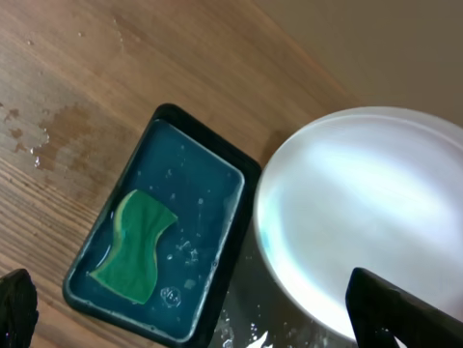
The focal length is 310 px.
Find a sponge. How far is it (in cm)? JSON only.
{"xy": [125, 274], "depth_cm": 36.8}
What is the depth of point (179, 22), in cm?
50.2
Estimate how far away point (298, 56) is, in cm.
62.3
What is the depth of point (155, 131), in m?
0.43
